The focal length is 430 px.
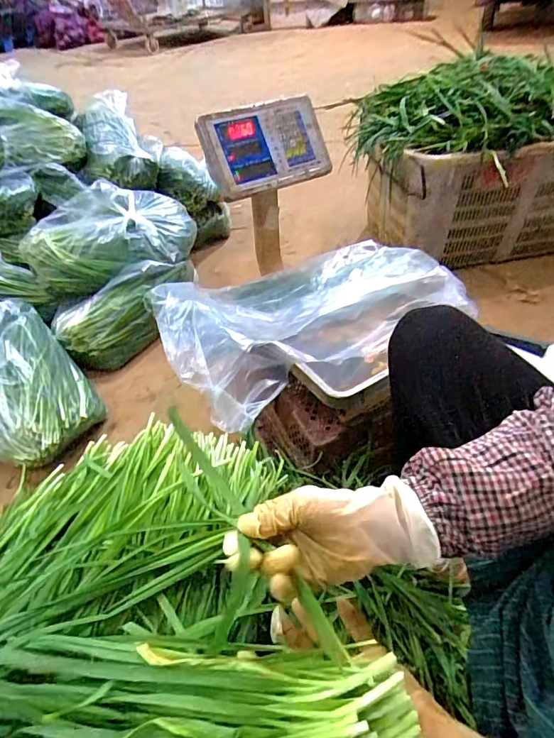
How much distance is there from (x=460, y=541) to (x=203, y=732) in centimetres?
22.9

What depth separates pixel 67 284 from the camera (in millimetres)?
1194

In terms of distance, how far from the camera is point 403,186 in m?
1.216

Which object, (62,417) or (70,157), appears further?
(70,157)

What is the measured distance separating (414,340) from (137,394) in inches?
30.18

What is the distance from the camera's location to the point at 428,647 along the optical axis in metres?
0.602

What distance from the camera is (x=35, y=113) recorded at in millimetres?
1315

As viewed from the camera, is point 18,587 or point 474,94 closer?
point 18,587

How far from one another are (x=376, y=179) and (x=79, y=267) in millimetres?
969

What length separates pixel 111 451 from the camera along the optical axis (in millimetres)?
719

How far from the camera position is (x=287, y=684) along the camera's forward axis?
0.312m

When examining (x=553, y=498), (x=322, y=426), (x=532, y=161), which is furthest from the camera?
(x=532, y=161)

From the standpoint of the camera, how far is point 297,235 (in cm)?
173.0

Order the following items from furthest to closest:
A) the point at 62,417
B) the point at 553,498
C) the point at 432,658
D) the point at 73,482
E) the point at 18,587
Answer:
the point at 62,417
the point at 73,482
the point at 432,658
the point at 18,587
the point at 553,498

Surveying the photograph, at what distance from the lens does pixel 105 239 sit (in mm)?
1159

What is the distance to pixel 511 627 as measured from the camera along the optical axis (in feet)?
1.217

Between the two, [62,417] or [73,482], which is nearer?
[73,482]

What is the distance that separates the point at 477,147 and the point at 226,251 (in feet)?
2.805

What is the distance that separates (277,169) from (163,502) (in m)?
0.661

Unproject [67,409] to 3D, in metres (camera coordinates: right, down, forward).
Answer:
(-0.460, 0.088, 0.948)

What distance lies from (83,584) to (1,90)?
1.507 metres

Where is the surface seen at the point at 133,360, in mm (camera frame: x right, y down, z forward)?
(-392, -24, 1184)

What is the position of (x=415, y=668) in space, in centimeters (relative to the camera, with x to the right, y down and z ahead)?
(18.7, 40.4, 58.3)
